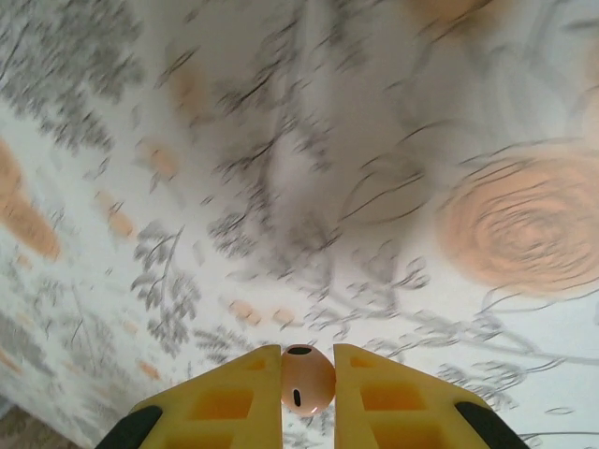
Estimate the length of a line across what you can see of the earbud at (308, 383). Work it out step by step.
Real size: about 1.6 cm
Opposite edges: (308, 345), (308, 416)
Size in the image = 416 - 345 = 71 px
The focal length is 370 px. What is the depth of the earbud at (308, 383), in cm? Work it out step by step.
Depth = focal length * real size / size in the image = 370 * 1.6 / 71 = 8.3 cm
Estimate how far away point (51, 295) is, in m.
0.231
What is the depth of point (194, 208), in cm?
12.3
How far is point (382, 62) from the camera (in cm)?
7.3
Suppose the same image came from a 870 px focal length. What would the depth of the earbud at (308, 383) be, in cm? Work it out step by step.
Depth = focal length * real size / size in the image = 870 * 1.6 / 71 = 19.6 cm
